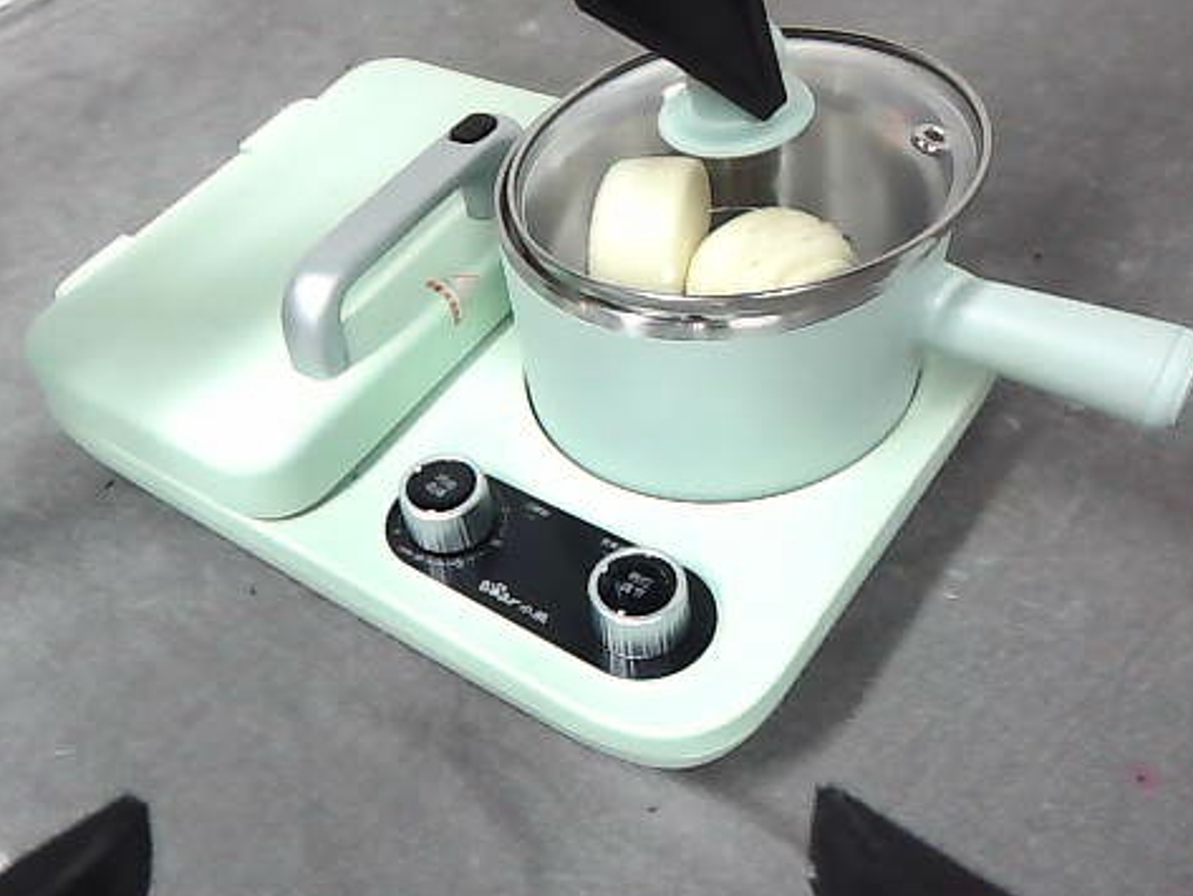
Q1. Which direction should the straight side handle be nudged, left or right, to bring it sideways toward the ribbed bun at (775,251) in the picture? Answer in JSON.
A1. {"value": "left"}

Q2. If the ribbed bun at (775,251) and the straight side handle were swept leftward together in the camera's view, which of the ribbed bun at (775,251) or the straight side handle would be at the back, liable to be bumped from behind? Answer in JSON.
A2. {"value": "the straight side handle"}

